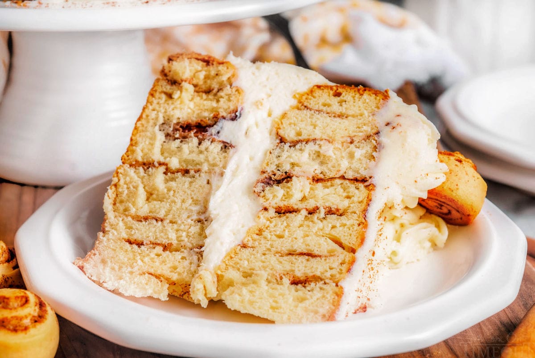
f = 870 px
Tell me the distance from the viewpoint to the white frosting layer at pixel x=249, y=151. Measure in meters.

about 0.376 meters

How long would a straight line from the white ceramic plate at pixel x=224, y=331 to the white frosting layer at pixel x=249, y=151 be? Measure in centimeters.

about 9.5 centimeters

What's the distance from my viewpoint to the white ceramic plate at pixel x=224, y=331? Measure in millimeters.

about 308 millimeters

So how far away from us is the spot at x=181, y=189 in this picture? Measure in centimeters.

about 38.0 centimeters

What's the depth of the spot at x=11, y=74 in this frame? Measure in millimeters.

about 444 millimeters

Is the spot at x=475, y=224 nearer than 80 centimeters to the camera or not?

yes

